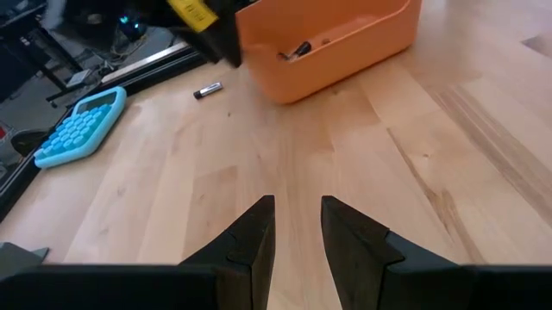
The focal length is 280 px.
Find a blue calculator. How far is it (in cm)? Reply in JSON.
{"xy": [73, 142], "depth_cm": 39.0}
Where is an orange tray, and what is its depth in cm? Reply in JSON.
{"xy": [366, 27], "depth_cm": 26.8}
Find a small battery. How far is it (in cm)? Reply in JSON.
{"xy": [216, 87], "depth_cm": 39.7}
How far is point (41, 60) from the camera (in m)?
3.808
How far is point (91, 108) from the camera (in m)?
0.482
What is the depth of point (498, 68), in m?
0.236
